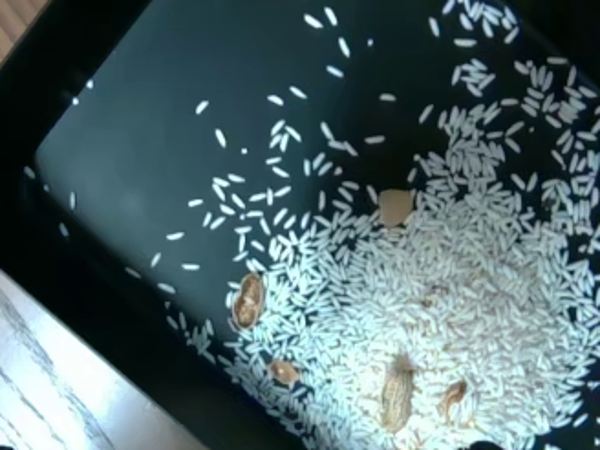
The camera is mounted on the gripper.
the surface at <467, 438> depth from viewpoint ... 227 mm
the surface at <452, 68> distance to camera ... 219 mm
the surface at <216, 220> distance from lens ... 221 mm
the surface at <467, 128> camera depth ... 221 mm
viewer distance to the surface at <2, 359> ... 228 mm
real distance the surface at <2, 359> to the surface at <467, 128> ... 200 mm
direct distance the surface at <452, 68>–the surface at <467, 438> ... 136 mm
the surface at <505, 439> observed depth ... 229 mm
